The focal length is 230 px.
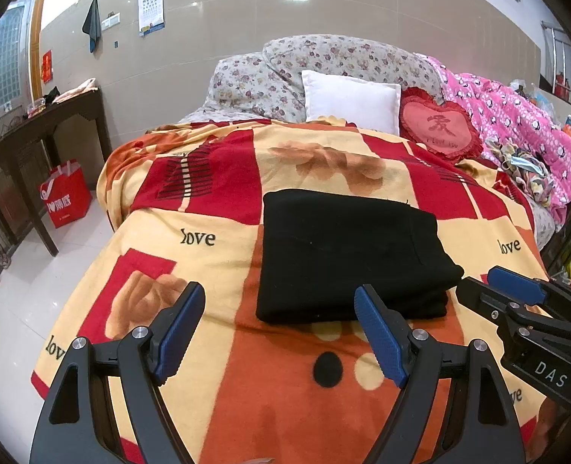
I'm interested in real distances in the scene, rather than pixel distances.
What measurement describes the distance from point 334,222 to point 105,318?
27.9cm

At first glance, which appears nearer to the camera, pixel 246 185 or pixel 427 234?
pixel 427 234

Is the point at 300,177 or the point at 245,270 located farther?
the point at 300,177

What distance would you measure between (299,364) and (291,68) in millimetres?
990

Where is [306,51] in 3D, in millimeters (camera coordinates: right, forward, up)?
(91, 751, 747)

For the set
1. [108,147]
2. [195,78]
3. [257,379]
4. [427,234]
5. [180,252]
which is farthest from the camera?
[108,147]

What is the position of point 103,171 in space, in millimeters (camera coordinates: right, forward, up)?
(-439, 422, 145)

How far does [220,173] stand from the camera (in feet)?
1.20

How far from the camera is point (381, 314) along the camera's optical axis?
0.287ft

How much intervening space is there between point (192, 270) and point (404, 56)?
117.3cm

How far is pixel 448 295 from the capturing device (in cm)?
23.0

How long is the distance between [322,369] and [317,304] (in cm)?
6.1

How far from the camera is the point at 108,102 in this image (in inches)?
41.84

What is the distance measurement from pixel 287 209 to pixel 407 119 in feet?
2.79

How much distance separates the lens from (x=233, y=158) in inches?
14.30

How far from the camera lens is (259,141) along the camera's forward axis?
0.45 m

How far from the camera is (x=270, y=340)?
0.20m

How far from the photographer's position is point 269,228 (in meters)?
0.23

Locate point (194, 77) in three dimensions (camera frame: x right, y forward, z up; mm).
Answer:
(-509, 1024, 872)

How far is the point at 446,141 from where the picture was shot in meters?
0.71

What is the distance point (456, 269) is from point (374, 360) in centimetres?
12.7

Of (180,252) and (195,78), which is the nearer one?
(180,252)

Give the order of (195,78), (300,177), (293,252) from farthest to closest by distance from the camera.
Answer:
1. (195,78)
2. (300,177)
3. (293,252)
